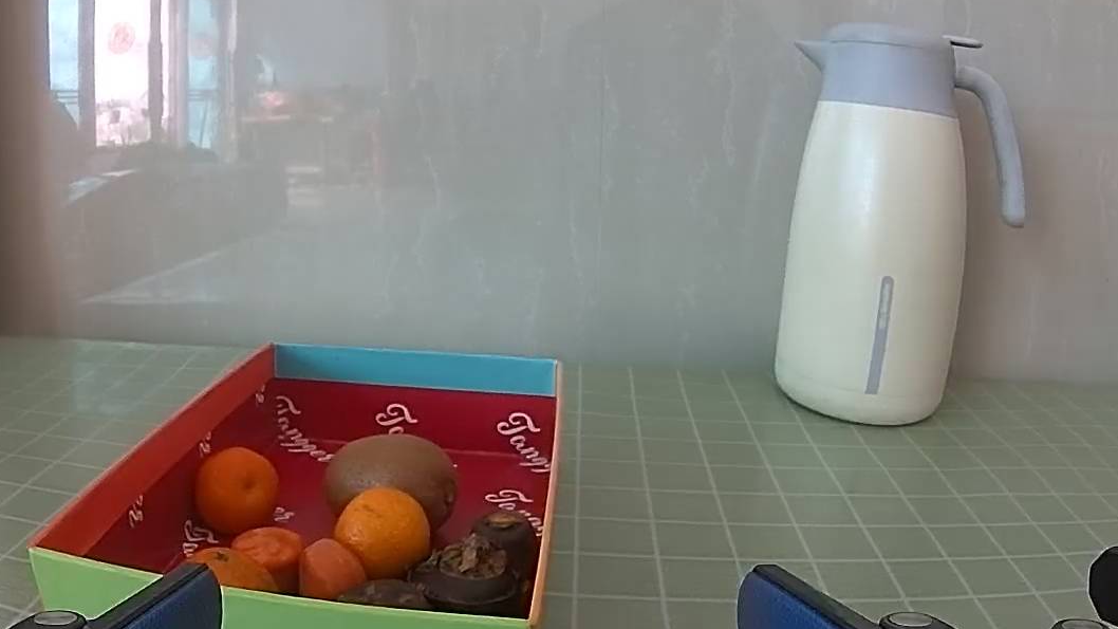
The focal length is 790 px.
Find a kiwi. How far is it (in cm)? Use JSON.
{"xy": [409, 463], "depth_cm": 33.7}
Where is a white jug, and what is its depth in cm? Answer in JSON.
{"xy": [873, 277], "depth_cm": 45.0}
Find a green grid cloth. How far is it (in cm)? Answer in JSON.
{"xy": [972, 516], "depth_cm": 36.3}
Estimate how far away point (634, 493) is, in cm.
40.0
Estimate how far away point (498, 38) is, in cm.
56.3
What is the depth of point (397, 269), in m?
0.63
